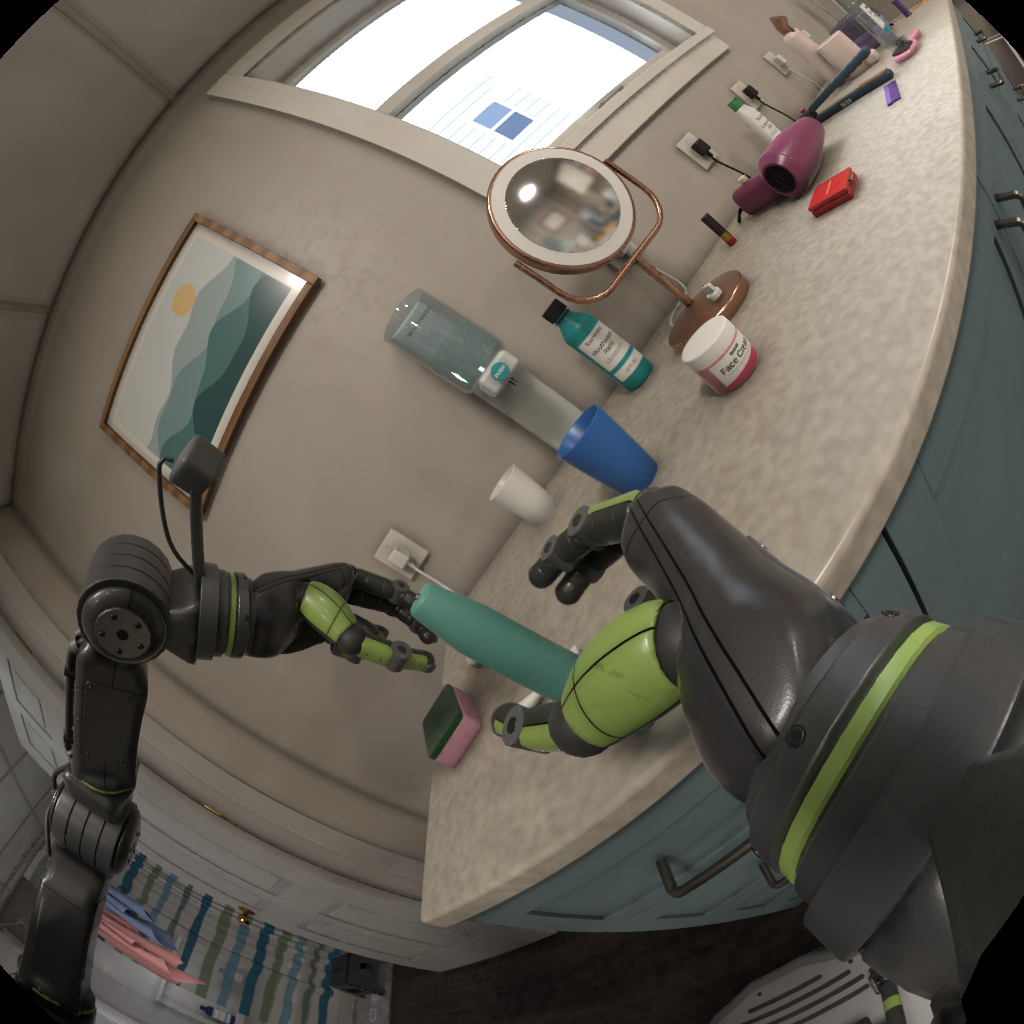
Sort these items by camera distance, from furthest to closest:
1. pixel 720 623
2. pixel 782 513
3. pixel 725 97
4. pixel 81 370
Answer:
1. pixel 81 370
2. pixel 725 97
3. pixel 782 513
4. pixel 720 623

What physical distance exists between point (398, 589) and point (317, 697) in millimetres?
721

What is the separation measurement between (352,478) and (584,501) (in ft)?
1.42

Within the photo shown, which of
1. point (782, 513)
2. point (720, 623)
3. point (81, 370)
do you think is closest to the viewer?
point (720, 623)

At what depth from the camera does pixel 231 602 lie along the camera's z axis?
21.1 centimetres

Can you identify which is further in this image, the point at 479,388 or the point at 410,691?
the point at 410,691

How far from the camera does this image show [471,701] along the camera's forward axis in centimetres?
44.7

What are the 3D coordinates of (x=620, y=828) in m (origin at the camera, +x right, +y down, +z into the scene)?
(0.067, 0.195, 0.195)

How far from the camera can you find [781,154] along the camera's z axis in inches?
13.00

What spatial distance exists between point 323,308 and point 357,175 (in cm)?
28.7

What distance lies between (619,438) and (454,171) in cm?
62.1

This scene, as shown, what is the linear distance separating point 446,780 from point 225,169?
3.867 feet

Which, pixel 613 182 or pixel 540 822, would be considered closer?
pixel 540 822

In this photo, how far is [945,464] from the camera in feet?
0.54

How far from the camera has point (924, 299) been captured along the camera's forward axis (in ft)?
0.47

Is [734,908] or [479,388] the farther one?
[479,388]

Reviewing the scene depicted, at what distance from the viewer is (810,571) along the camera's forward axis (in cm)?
16.9

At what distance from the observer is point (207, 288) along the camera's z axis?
581 mm

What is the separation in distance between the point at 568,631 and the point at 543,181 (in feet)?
1.80

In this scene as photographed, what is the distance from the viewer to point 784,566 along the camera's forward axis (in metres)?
0.08

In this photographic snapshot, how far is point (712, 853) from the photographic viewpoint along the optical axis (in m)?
0.24

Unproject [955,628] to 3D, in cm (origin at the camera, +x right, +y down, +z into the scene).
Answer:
(7.4, 1.9, 3.8)

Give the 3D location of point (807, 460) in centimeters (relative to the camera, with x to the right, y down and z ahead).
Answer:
(18.2, -3.2, 20.7)
